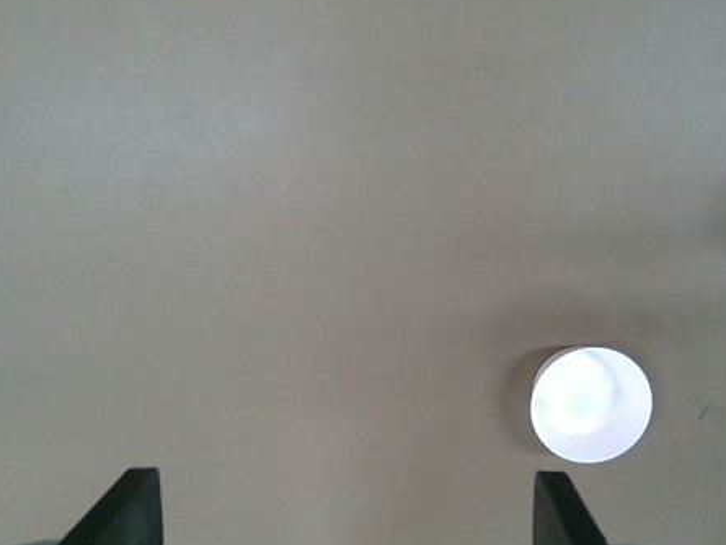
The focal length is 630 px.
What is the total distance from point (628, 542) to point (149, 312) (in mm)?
568

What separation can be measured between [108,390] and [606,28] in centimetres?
61.8

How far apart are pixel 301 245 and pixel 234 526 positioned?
1.042 feet

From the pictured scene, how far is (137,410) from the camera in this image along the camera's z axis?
675 millimetres

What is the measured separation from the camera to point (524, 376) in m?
0.649

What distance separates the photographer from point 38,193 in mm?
642

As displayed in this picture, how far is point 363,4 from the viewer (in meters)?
0.596

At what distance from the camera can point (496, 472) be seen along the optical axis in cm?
66.8

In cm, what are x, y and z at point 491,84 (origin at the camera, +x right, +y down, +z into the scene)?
(12.4, -18.1, 60.2)

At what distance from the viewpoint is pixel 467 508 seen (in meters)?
0.676

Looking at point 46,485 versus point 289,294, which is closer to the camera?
point 289,294

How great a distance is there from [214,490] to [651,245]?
523 mm

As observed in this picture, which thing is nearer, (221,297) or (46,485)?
(221,297)

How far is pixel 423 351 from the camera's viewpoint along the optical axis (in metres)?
0.650

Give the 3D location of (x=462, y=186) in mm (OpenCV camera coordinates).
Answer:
(98, -84, 620)

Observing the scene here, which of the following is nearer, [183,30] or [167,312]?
[183,30]

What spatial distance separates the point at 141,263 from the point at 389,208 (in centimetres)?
25.7

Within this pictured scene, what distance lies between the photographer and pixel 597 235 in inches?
24.46

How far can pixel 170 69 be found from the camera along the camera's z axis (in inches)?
24.20

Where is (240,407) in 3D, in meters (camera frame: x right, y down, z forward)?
(-0.128, 0.141, 0.669)

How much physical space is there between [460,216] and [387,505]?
0.319 meters
